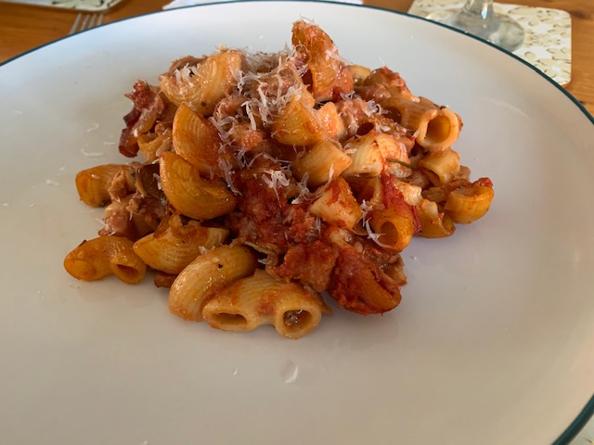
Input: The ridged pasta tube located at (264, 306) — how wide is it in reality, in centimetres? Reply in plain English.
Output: The width across the ridged pasta tube located at (264, 306) works out to 1.8 centimetres.
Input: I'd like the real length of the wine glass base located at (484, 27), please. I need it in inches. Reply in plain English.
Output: Measured along its longest side, the wine glass base located at (484, 27) is about 2.2 inches.
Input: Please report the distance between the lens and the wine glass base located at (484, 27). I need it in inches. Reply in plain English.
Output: The z-distance from the camera to the wine glass base located at (484, 27) is 19.4 inches.
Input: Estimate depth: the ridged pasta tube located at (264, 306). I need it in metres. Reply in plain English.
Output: The camera sees the ridged pasta tube located at (264, 306) at a depth of 0.303 metres.
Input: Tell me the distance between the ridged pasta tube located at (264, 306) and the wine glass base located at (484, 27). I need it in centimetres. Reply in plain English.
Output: Going straight from the ridged pasta tube located at (264, 306) to the wine glass base located at (484, 27) covers 26.2 centimetres.
